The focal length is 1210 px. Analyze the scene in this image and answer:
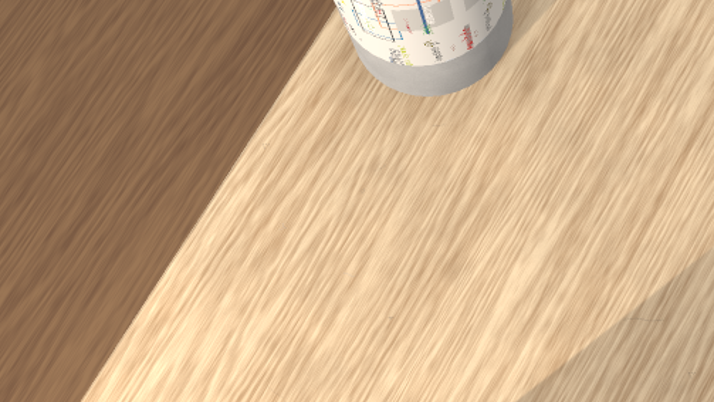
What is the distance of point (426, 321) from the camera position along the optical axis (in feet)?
1.98

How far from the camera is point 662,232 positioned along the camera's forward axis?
595 millimetres

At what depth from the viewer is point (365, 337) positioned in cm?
60.7

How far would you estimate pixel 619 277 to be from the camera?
23.30 inches

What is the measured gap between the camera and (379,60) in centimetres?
61.2

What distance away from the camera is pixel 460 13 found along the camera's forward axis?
1.841ft

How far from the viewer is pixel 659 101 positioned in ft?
2.02

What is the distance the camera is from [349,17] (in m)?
0.58
